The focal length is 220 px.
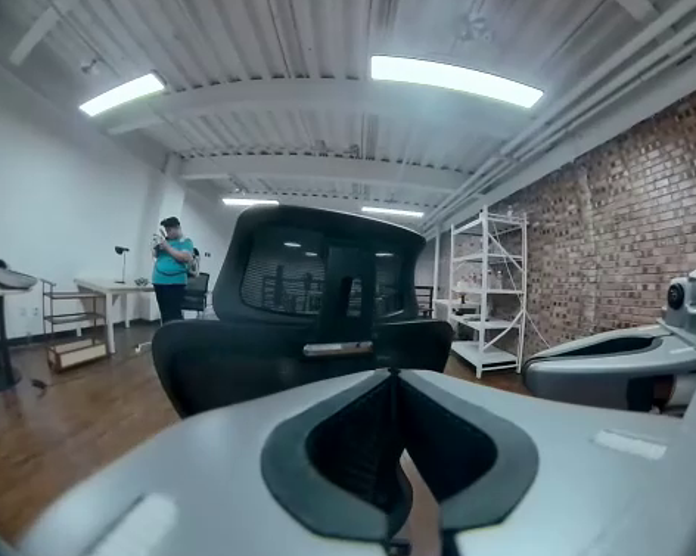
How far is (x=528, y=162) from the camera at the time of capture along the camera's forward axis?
2.023m

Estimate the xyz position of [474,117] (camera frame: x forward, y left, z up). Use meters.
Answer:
(1.675, -1.203, 1.640)

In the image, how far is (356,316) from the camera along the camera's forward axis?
0.900 feet

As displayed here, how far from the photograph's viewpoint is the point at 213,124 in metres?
2.608

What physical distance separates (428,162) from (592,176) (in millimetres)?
2434

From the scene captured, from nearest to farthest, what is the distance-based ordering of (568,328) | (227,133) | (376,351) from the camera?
1. (376,351)
2. (568,328)
3. (227,133)

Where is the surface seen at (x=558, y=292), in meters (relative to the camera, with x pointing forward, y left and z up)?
(1.653, -2.122, -0.192)

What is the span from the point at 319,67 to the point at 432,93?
1144mm

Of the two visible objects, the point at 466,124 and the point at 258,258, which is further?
the point at 466,124

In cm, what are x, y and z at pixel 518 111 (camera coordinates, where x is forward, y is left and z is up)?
(156.5, -175.1, 182.3)

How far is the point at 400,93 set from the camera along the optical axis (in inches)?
67.38

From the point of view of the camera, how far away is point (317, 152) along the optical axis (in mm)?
3328

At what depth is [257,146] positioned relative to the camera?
322.5 cm

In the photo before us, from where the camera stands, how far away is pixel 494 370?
2285mm

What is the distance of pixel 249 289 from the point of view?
320 millimetres

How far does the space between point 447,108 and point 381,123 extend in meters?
0.949

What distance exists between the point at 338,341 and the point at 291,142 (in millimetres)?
3607

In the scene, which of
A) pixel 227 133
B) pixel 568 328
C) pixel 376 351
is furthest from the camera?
pixel 227 133

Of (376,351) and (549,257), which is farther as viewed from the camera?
(549,257)

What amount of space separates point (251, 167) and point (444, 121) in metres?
3.093

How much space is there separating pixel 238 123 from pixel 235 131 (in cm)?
25.5

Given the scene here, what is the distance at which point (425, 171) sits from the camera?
3.292 metres
